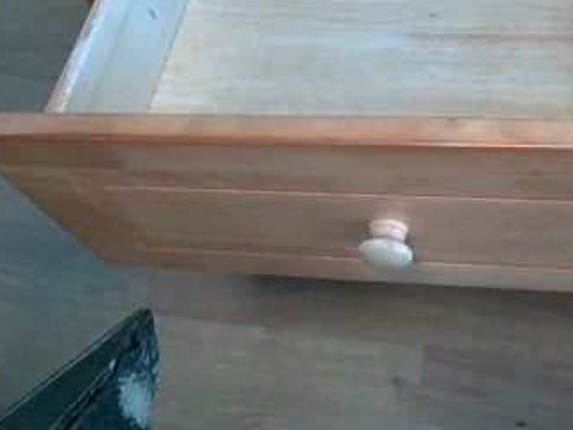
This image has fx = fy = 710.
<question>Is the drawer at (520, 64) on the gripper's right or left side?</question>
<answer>right</answer>
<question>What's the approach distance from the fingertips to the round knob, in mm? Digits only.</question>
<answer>178</answer>
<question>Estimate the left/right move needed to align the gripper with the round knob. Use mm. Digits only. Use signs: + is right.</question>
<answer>-3</answer>
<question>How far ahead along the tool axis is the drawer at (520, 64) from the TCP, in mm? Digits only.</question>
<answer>311</answer>
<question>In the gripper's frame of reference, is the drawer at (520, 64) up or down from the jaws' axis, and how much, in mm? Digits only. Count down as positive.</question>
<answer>83</answer>
